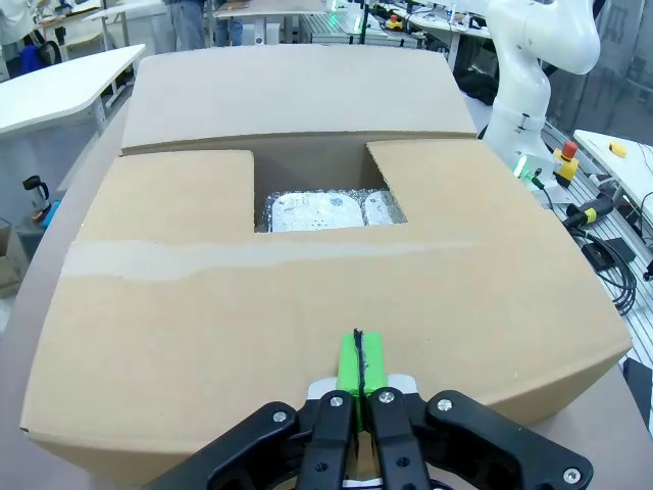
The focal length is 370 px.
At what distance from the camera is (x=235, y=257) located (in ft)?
0.666

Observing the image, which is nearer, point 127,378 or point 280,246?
point 127,378

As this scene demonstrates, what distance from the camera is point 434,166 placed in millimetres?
295

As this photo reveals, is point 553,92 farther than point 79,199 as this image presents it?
Yes

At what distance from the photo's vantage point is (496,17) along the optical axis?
0.560m

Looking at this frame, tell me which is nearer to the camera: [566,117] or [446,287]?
[446,287]

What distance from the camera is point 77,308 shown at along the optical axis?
15.9 centimetres

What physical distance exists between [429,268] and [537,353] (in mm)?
78

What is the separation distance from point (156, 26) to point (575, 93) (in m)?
3.832

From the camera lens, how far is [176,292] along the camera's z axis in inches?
6.96

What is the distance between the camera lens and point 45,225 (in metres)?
1.043

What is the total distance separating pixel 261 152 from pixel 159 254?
153mm

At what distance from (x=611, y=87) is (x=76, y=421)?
3.585 m

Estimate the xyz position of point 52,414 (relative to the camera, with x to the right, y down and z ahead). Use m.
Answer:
(-0.117, 0.072, 0.117)

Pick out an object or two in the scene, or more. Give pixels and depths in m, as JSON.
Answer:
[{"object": "emergency-stop button", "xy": [568, 162], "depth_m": 0.742}]

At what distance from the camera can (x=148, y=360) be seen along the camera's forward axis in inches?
5.66

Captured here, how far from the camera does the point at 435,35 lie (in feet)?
5.972

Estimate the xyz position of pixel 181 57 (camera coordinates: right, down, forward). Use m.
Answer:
(-0.148, -0.198, 0.327)
